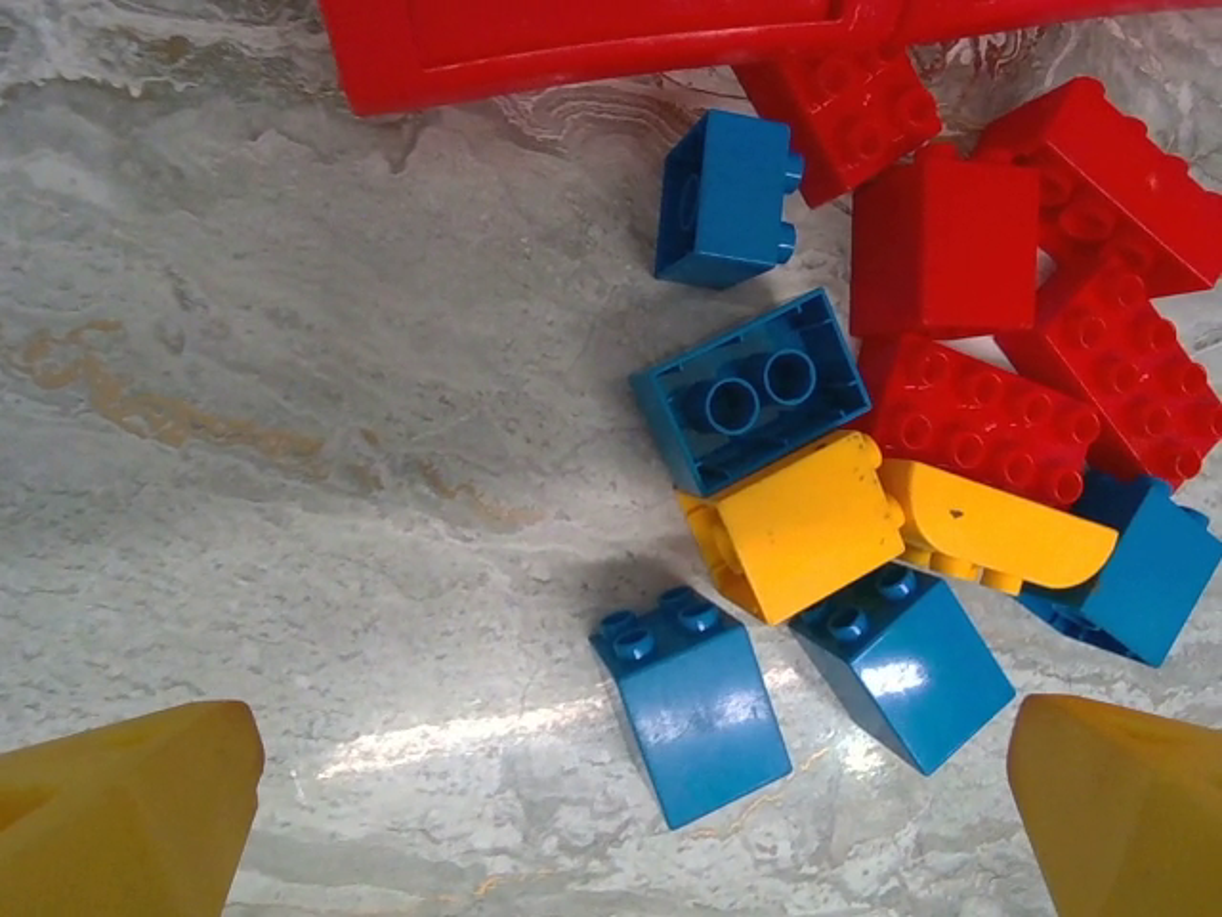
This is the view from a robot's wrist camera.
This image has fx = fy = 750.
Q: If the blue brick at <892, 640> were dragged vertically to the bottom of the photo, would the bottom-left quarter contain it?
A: No
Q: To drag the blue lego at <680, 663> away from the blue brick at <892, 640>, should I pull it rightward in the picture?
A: No
